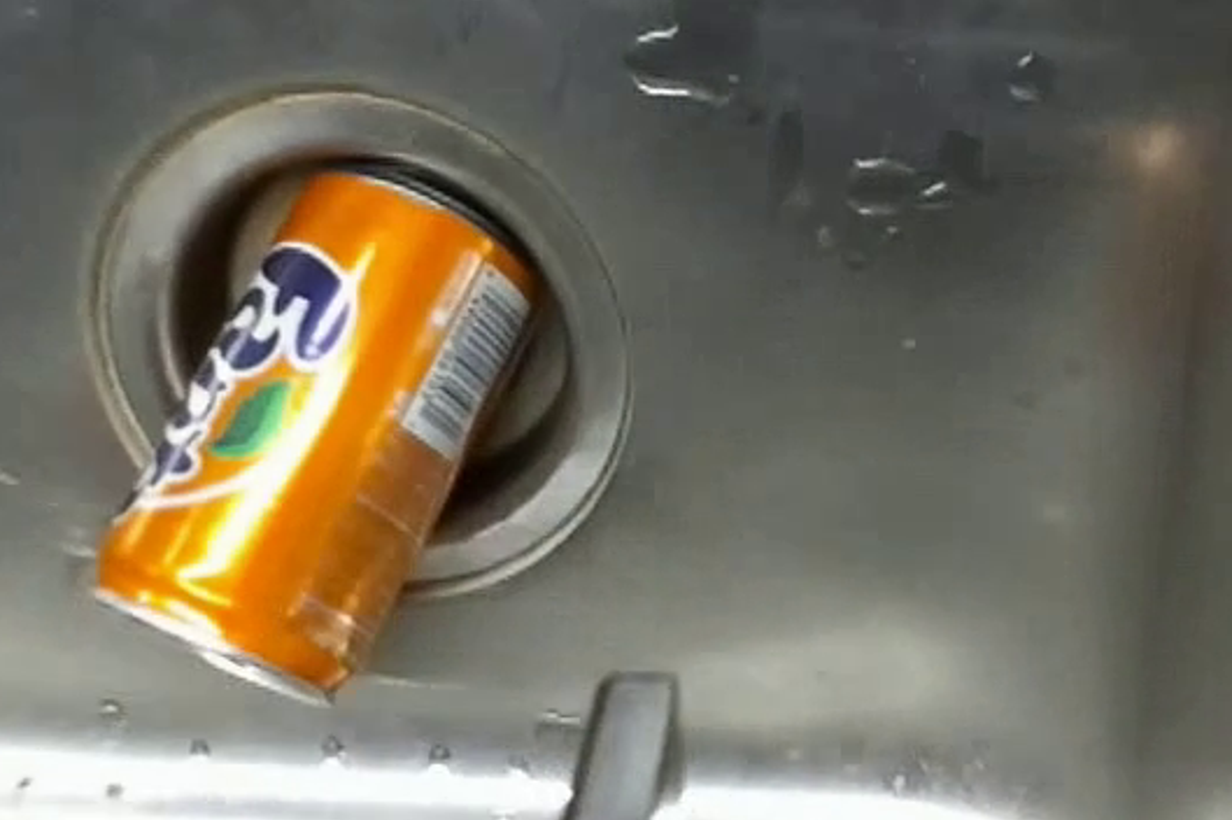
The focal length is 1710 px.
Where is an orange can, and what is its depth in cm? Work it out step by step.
Pixel: (271, 527)
Endpoints: (204, 651), (453, 200)
Span in the image = sqrt((453 - 204)^2 + (651 - 200)^2) = 515 px
Physical span: about 9.8 cm
Depth = focal length * physical span / span in the image = 1710 * 9.8 / 515 = 32.5 cm
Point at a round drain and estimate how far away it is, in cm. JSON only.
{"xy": [208, 194], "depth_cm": 33.5}
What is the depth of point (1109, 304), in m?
0.327
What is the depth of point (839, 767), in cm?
39.3
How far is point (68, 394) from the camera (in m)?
0.357
